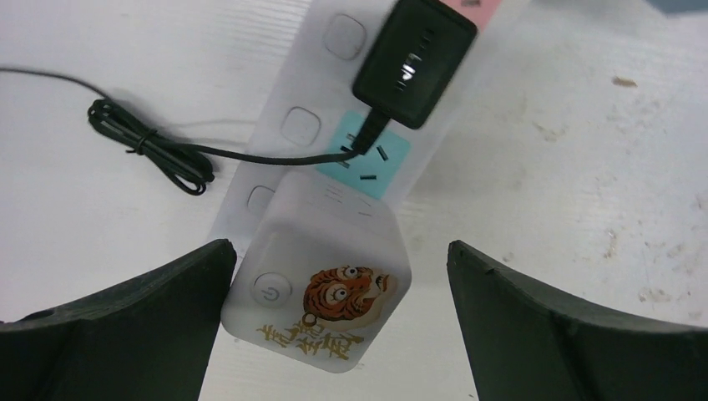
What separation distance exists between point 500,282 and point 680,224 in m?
0.192

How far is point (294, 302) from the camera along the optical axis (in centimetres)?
12.4

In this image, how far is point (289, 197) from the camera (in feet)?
0.445

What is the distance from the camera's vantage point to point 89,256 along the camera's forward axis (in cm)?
22.4

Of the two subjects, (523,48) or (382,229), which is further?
(523,48)

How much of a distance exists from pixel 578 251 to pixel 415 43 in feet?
0.520

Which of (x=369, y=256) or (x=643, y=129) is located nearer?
(x=369, y=256)

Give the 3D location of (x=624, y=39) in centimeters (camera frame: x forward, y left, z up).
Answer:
(17.5, -13.4, 8.1)

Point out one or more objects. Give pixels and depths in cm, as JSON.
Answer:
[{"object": "socket", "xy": [321, 276], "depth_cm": 12.2}, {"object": "plug", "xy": [413, 59], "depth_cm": 16.9}]

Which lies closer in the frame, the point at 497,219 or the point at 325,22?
the point at 325,22

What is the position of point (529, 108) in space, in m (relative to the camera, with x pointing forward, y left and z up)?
(0.188, -0.093, 0.051)

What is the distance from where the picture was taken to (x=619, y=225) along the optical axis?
21.1 cm

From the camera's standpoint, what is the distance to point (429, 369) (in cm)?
25.4

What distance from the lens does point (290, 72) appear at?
0.183 metres

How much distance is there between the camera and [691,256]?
218mm

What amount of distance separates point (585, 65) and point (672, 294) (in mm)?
162

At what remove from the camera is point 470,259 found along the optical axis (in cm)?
12.0

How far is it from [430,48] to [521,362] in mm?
137
